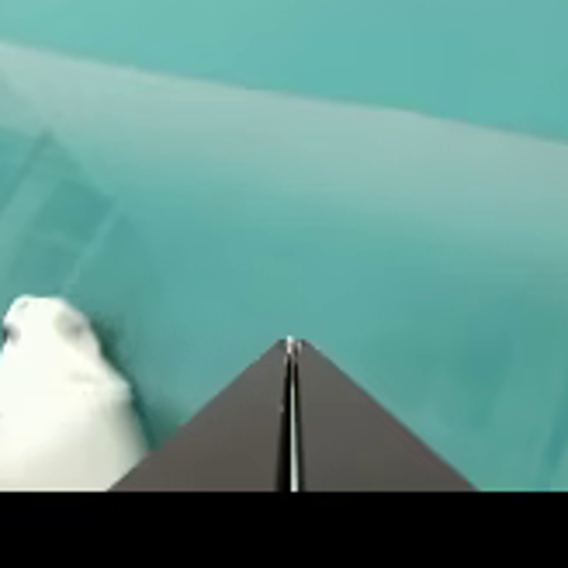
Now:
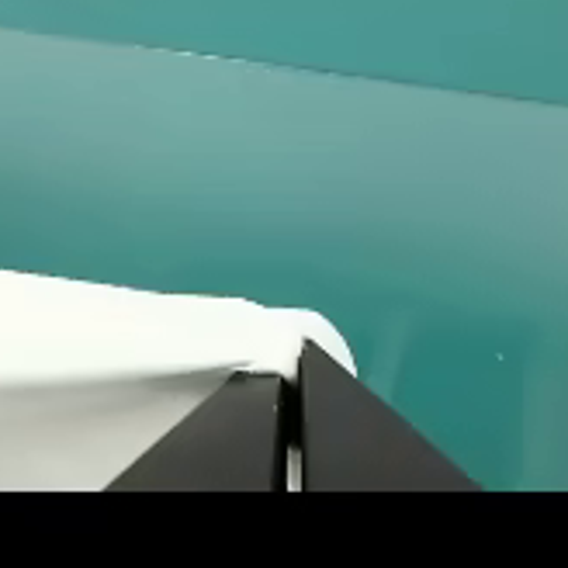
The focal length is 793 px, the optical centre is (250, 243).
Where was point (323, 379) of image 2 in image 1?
on the gripper
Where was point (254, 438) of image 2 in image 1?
on the gripper
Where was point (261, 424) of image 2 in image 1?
on the gripper
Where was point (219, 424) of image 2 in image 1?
on the gripper
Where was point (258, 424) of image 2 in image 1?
on the gripper
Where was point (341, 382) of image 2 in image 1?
on the gripper
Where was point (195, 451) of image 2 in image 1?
on the gripper
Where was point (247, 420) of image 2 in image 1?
on the gripper
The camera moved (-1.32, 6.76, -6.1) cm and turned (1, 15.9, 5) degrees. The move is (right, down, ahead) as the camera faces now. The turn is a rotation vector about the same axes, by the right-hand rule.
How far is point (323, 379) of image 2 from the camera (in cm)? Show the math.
Same point in image 1: it moves with the camera, so can't triangulate
Estimated depth ≈ 14.4 cm
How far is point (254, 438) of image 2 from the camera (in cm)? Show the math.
Same point in image 1: it moves with the camera, so can't triangulate
Estimated depth ≈ 12.1 cm
